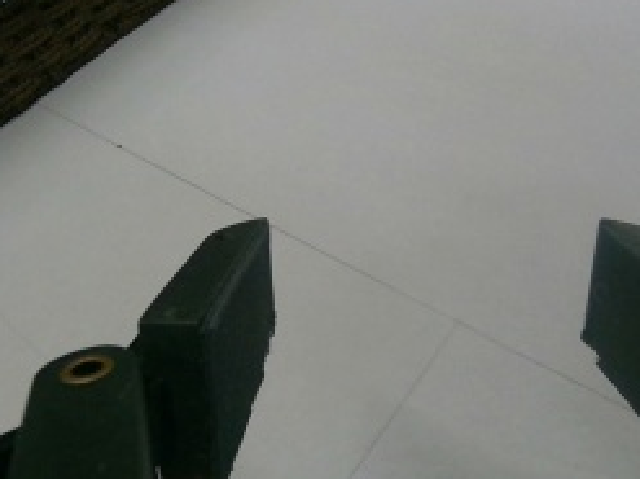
Query: Report the depth difference of the spot at (330, 148) with respect to the spot at (234, 358). No need to be exact. Tell me briefly.
Result: Close to 18cm.
Query: Which is closer to the camera if you compare the spot at (519, 389) and the spot at (472, 45)? Answer in a sentence.
Result: The spot at (519, 389) is nearer the lens.
Query: Can you tell how far the spot at (3, 32) is from the camera? No need to be exact. Answer in a sentence.
Result: It's 32cm away.
Query: What depth would a depth sensor at the camera report for the spot at (45, 299)? No need to be exact. Tell me briefly.
Result: 24cm or so.
Query: Say how far the spot at (45, 299) is from the spot at (330, 148). No need to be exact. Tell me briefly.
Result: Straight line: 14cm.
Query: is the spot at (545, 11) closer than 40cm to the camera
Reply YES or NO.
Result: YES
Query: If I drew a straight line from the spot at (234, 358) to the spot at (519, 389), how long would it be? No need to be exact. Answer in a sentence.
Result: I'd say 12cm.
